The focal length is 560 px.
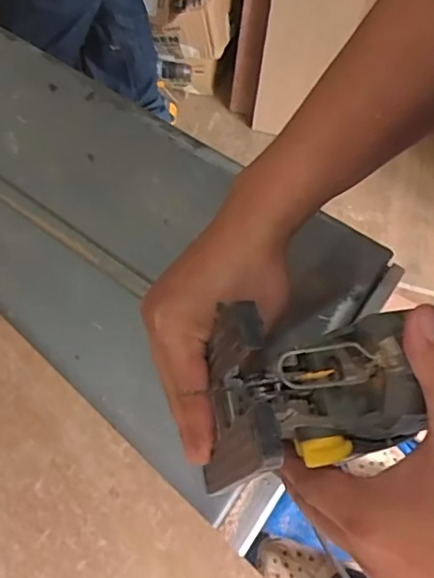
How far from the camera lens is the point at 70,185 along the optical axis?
1.762 ft

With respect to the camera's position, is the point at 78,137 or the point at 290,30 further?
the point at 290,30

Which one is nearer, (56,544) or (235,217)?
(235,217)

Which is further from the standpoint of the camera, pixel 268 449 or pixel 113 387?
pixel 113 387

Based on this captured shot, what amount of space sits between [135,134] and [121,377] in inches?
10.04

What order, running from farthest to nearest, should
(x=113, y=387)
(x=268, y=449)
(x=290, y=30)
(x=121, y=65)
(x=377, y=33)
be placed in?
(x=290, y=30) > (x=121, y=65) > (x=113, y=387) > (x=377, y=33) > (x=268, y=449)

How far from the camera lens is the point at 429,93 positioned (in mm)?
336

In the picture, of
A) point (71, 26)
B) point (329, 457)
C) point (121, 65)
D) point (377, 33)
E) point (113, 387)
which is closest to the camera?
point (329, 457)

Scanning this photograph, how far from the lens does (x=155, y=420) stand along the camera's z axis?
45.3 centimetres

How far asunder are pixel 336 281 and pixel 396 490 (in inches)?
9.71

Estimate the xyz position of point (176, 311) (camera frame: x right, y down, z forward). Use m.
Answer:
(-0.023, 0.012, 0.320)

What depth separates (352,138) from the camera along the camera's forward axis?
13.14 inches

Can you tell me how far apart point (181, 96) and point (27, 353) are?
4.798ft

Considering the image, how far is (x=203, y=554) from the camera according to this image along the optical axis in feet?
1.30

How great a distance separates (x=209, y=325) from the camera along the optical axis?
1.068 ft

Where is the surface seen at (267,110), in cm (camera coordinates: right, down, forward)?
(15.1, -54.6, 166.2)

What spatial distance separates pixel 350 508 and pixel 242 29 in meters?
1.49

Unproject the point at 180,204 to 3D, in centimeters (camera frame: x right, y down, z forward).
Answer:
(-3.6, -8.2, 52.7)

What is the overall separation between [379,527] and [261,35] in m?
1.53

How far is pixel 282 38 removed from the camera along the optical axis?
1575 mm

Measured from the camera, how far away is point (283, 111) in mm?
1713

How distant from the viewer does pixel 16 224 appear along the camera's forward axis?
51.9 centimetres

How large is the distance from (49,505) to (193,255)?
210 millimetres
